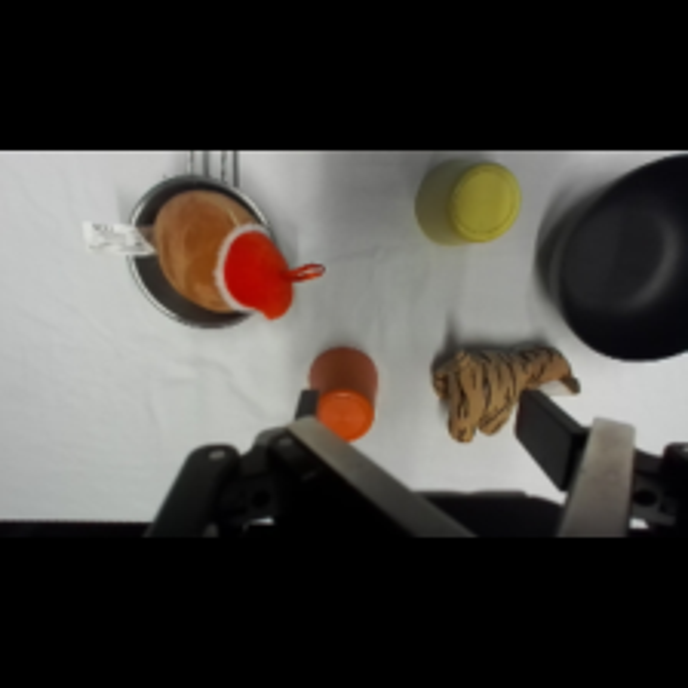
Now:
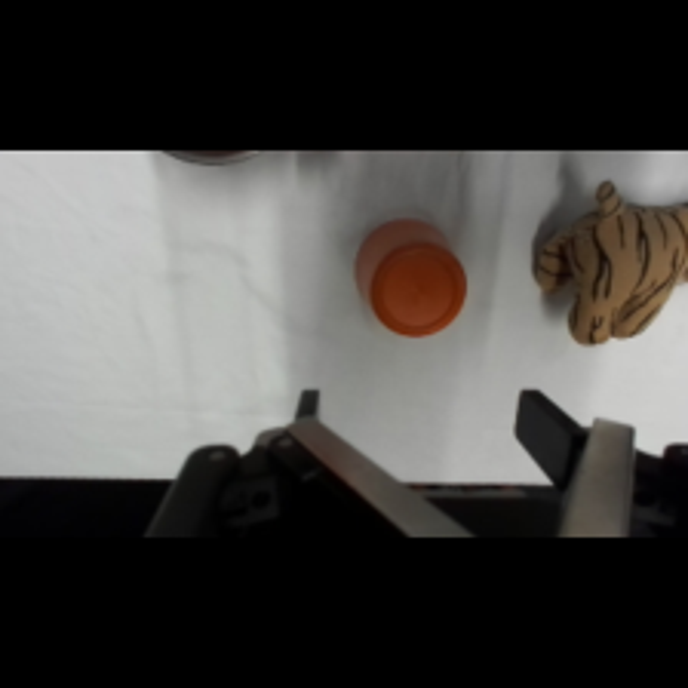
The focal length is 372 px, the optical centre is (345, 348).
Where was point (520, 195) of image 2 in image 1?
[421, 335]
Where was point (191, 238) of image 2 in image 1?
[191, 355]
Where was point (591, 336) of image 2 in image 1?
[460, 438]
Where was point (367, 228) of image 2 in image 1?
[316, 353]
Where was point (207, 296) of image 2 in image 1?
[200, 393]
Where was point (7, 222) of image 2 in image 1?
[53, 341]
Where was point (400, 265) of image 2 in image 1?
[330, 403]
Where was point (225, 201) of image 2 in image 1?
[216, 332]
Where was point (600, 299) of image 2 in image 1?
[462, 418]
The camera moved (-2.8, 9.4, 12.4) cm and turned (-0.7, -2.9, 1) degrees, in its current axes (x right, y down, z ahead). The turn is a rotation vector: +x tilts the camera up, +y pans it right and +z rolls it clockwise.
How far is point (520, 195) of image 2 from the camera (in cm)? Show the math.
In image 1: (421, 335)
Lens distortion: small
Corrected for the turn = (421, 335) rotated by (0.7, 2.9, -1) degrees = (441, 329)
Disparity in y = 329 − 195 = 134 px
Pixels from centre = 329 − 348 = -19 px
Depth = (focal length × move down − pixels from centre × move ahead) / disparity = (372 × 9.4 − (-19) × 12.4) / 134 = (3496.8 − (-235.6)) / 134 = 3732.4 / 134 = 27.9 cm
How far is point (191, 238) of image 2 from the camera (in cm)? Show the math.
In image 1: (191, 355)
Lens distortion: small
Corrected for the turn = (191, 355) rotated by (0.7, 2.9, -1) degrees = (213, 353)
Disparity in y = 353 − 238 = 115 px
Pixels from centre = 353 − 348 = 5 px
Depth = (focal length × move down − pixels from centre × move ahead) / disparity = (372 × 9.4 − 5 × 12.4) / 115 = (3496.8 − 62) / 115 = 3434.8 / 115 = 29.9 cm
